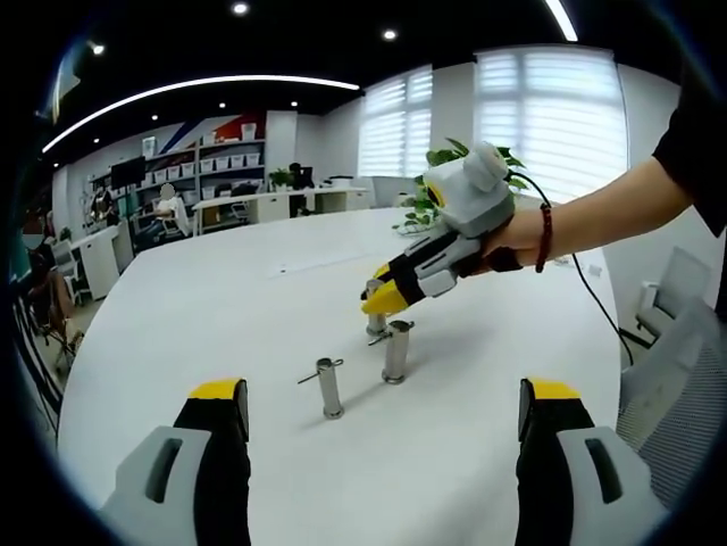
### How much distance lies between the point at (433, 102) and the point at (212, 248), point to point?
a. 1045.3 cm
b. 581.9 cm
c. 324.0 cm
c.

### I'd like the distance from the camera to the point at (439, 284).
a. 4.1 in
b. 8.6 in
b.

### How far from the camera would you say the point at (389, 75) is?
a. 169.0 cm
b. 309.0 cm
b.

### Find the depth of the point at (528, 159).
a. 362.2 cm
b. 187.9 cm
b.

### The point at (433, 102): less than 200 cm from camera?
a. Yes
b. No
b.

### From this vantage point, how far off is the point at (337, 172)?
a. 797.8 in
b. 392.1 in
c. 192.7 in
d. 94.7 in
c.

